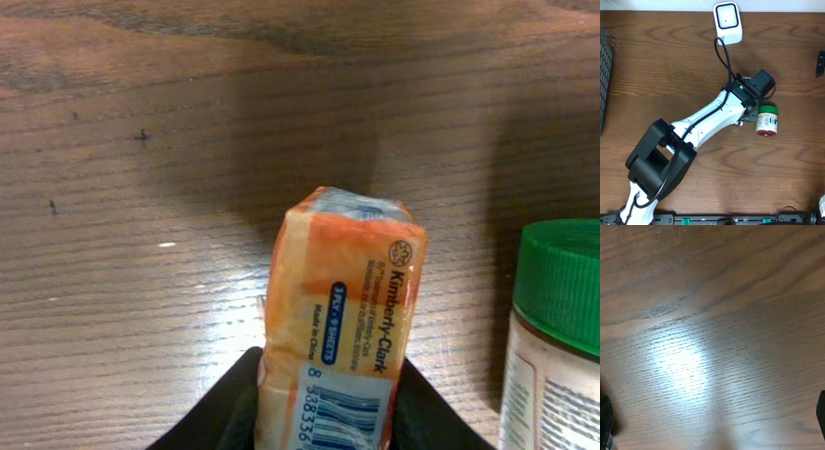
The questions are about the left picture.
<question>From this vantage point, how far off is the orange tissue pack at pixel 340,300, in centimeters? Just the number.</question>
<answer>7.1</answer>
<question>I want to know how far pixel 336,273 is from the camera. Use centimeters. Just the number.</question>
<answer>7.1</answer>
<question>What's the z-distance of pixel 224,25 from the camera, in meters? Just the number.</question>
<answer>0.123</answer>
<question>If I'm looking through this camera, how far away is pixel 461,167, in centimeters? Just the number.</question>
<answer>12.9</answer>
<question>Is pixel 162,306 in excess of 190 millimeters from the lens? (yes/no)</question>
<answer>no</answer>
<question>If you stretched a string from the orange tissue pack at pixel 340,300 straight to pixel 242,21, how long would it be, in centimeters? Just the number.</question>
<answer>9.3</answer>
